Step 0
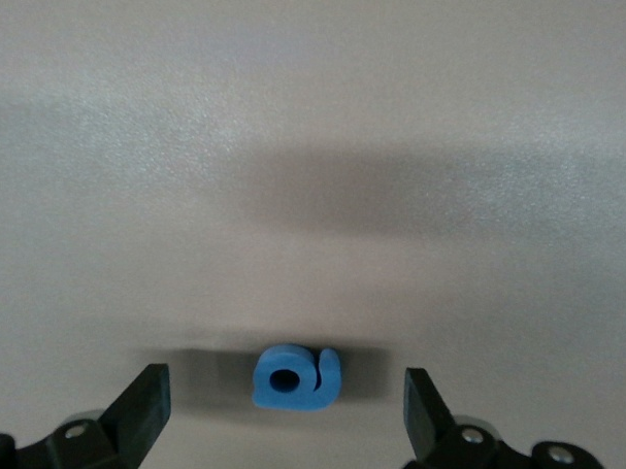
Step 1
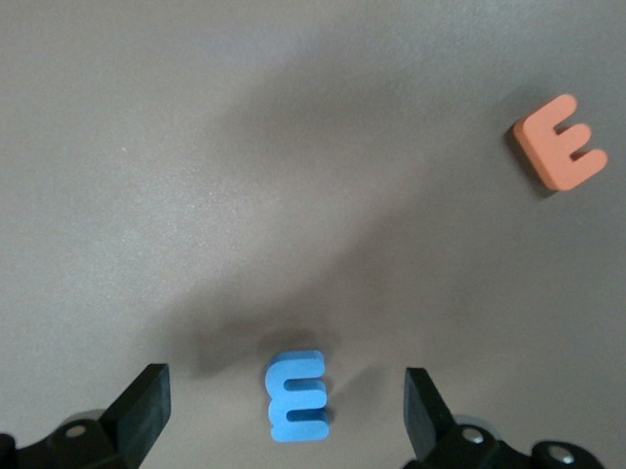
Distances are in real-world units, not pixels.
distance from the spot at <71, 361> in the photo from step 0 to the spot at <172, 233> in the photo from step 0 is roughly 6.9 cm
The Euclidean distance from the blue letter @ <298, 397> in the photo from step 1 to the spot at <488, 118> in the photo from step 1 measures 13.2 cm.
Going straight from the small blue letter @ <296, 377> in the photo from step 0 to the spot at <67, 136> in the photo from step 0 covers 12.5 cm.
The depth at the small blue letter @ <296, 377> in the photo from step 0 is 15.8 cm.
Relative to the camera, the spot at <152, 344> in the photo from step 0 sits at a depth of 15.9 cm.
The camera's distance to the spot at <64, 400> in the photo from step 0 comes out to 16.3 cm.
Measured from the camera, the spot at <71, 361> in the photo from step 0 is 16.0 cm away.
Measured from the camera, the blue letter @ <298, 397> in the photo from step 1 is 16.1 cm away.
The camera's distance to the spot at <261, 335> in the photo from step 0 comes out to 15.8 cm.
